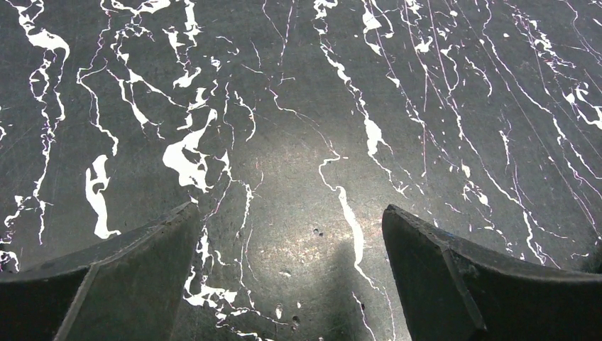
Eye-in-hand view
camera depth of point (87, 129): 19cm
point (323, 279) distance from viewpoint: 17cm
point (303, 242) depth value: 18cm
point (87, 129) → point (303, 242) length: 15cm
point-to-point distance point (323, 279)–point (302, 137): 9cm
